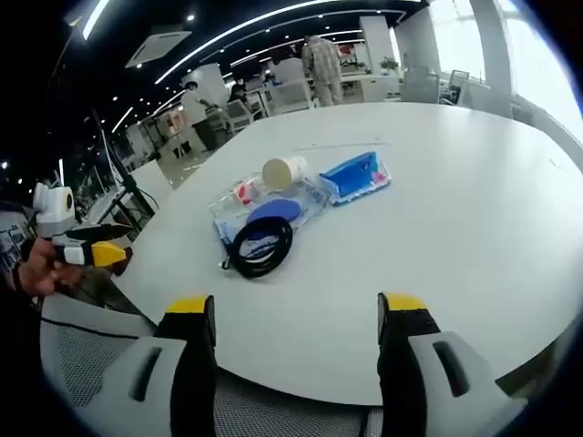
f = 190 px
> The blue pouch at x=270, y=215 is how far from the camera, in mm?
349
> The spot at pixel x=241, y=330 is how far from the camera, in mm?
210
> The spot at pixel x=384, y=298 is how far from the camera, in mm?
93
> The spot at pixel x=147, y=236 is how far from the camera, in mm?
461
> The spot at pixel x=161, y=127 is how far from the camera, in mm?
4232
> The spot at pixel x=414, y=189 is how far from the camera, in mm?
311
